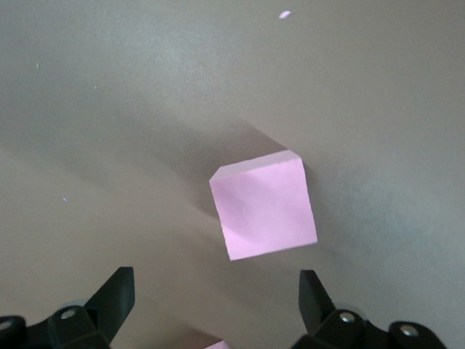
**Question:** Tell me the along-axis distance from the gripper's tips to the pink block at 262,206.
A: 0.027 m
B: 0.057 m
**Answer:** A

**Question:** How should I move, left or right, to get my gripper in line with the pink block at 262,206?
A: right
B: left
**Answer:** A

**Question:** Find the gripper-frame vertical offset from the pointing axis to the pink block at 262,206.
A: down 0.041 m
B: up 0.041 m
**Answer:** B

